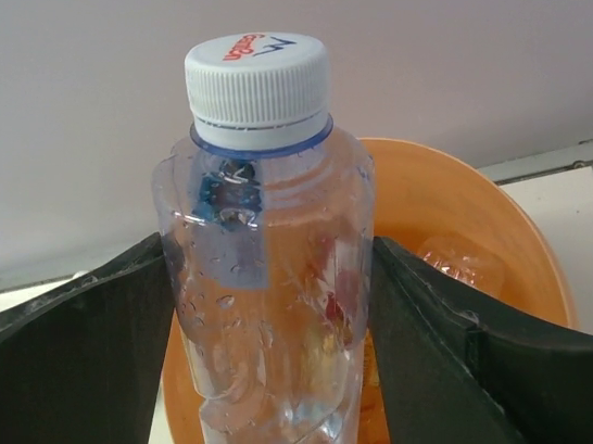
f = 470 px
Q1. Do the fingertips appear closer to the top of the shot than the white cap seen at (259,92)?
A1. no

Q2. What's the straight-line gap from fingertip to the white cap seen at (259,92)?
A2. 6.6 centimeters

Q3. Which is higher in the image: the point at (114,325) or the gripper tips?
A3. the gripper tips

